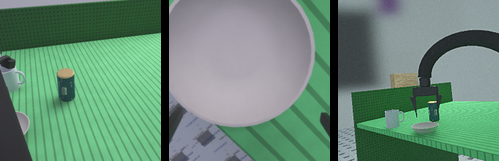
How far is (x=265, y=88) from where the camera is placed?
0.237 meters

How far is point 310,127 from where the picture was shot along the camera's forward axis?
0.266 m

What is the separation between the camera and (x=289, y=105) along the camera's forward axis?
21.8cm

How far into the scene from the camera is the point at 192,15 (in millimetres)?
209

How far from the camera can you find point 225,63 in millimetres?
236

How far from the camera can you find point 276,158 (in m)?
0.281

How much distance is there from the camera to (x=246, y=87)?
0.796 feet

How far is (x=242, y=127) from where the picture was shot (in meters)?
0.266

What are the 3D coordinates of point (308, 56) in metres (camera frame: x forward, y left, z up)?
(0.205, -0.051, 0.021)

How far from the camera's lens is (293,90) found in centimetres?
21.8
